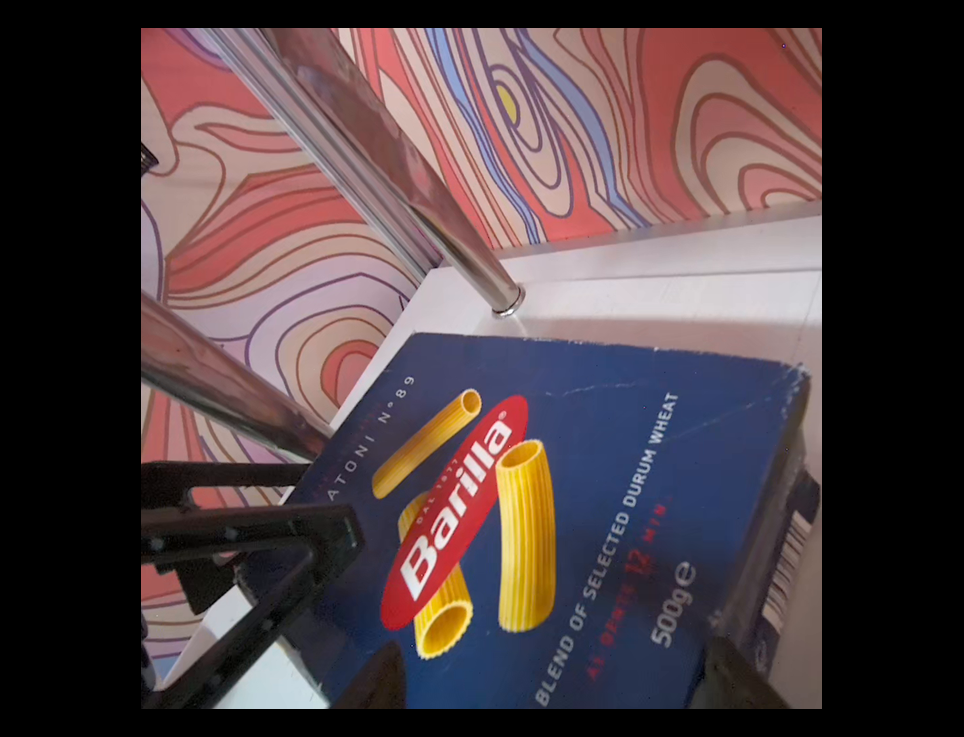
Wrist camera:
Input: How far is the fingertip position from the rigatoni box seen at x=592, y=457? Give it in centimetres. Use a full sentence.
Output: The rigatoni box seen at x=592, y=457 lies roughly 6.0 cm from the fingertips.
